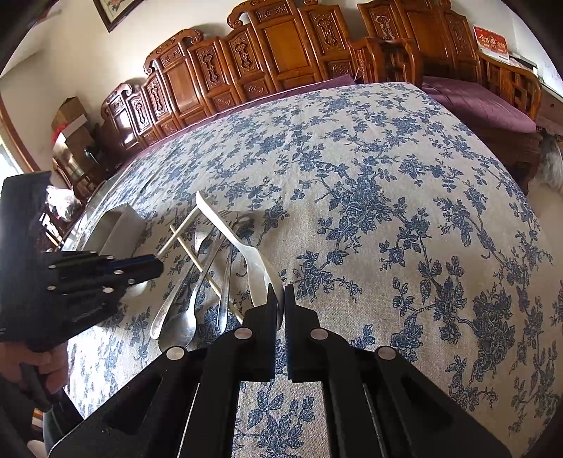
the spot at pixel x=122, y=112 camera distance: 120.9cm.
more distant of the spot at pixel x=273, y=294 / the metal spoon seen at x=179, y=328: The metal spoon seen at x=179, y=328.
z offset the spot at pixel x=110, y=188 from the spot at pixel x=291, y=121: 28.8cm.
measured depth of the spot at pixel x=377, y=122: 29.5cm.
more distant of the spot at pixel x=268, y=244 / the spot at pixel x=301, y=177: The spot at pixel x=301, y=177.
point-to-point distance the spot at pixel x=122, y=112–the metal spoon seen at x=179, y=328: 193.8cm.
